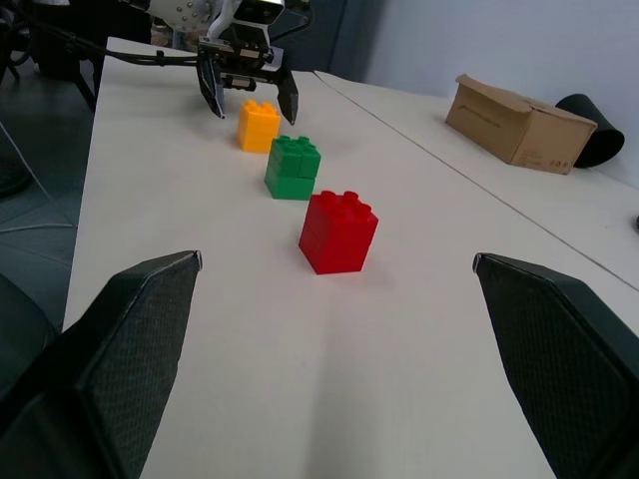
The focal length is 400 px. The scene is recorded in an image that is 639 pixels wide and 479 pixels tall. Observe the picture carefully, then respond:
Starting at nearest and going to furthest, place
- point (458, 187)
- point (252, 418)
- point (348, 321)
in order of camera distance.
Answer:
point (252, 418) → point (348, 321) → point (458, 187)

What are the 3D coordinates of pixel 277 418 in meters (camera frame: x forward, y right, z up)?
(0.147, -0.014, -0.068)

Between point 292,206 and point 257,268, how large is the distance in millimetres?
89

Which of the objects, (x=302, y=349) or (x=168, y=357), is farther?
(x=302, y=349)

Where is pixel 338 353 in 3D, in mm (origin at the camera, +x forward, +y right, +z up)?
(183, 11, -54)

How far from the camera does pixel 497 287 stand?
91 mm

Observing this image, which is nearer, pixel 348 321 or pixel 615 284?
pixel 348 321

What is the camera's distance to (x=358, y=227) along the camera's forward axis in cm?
22.4

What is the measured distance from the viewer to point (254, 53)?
390 mm

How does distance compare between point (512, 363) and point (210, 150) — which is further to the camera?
point (210, 150)

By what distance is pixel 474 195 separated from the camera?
16.58 inches

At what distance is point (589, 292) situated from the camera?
2.74 inches

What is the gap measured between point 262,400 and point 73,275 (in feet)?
0.36

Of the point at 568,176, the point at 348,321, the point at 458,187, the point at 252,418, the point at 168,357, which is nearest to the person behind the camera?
the point at 168,357

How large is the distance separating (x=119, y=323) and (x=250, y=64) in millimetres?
389

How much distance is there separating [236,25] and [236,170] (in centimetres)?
14.8

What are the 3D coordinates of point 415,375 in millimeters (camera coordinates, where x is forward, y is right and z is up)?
(181, 46, -64)

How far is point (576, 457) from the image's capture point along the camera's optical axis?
6.3 cm

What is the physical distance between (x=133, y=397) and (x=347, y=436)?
106mm

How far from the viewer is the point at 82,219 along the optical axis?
0.23 meters

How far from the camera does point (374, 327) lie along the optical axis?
204mm

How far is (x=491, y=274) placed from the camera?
9.4 centimetres

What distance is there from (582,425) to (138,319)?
0.07 m
